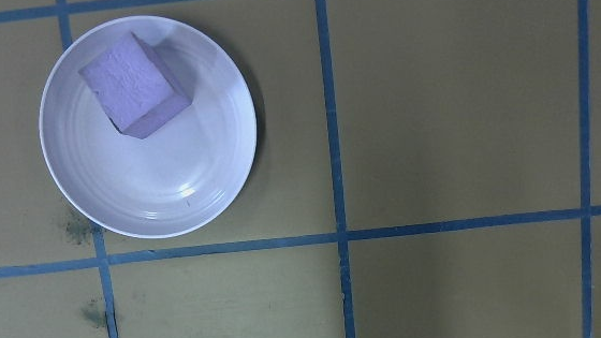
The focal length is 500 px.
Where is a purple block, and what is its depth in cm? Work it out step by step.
Pixel: (136, 88)
Edge pixels: (107, 51), (162, 124)
Span in pixels = √((162 - 107)² + (124 - 51)²) = 91 px
Physical span ≈ 7.6 cm
Distance = focal length × physical span / span in pixels = 500 × 7.6 / 91 = 41.8 cm
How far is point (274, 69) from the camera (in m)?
0.47
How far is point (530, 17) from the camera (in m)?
0.46
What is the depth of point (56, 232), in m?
0.49
